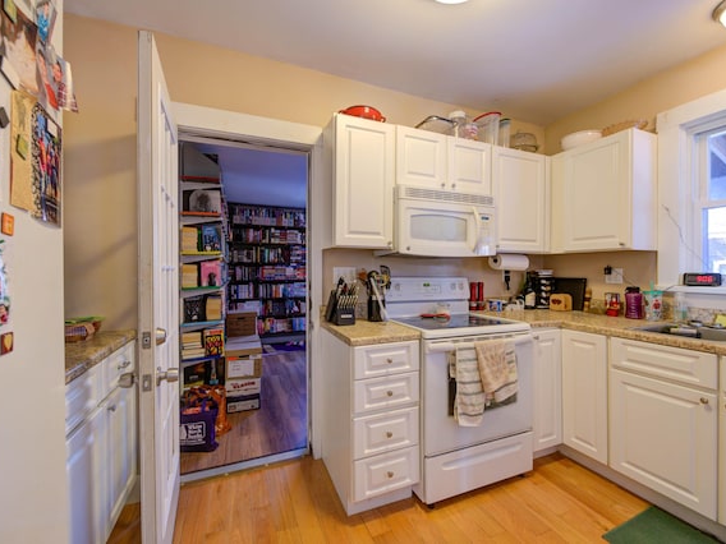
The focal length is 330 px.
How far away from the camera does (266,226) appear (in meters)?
5.57

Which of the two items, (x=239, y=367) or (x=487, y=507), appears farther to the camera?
(x=239, y=367)

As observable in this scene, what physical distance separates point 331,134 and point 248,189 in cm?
304

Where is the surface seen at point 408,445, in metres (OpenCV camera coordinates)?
(0.23, 0.87, 1.65)

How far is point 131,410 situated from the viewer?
1.62 meters

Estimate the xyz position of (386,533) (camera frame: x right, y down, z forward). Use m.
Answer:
(0.11, 1.20, 1.52)

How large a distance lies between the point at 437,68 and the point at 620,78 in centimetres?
123

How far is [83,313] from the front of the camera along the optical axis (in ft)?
5.48

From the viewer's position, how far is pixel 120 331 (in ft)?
5.53

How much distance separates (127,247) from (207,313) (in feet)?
3.23

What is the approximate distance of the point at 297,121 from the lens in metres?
2.06

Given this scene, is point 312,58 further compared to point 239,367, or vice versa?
point 239,367

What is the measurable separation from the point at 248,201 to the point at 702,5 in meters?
5.12

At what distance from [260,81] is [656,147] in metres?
2.53

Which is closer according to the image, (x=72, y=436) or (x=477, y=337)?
(x=72, y=436)

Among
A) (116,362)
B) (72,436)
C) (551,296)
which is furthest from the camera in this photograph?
(551,296)

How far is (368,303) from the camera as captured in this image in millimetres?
2070

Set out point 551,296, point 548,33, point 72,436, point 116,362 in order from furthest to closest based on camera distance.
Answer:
point 551,296 → point 548,33 → point 116,362 → point 72,436

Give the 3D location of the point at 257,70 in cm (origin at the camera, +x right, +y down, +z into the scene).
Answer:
(-62, -120, 198)

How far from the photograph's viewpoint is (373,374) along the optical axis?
1592 mm

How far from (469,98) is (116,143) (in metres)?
2.24

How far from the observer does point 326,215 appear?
2072mm

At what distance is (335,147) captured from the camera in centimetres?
182
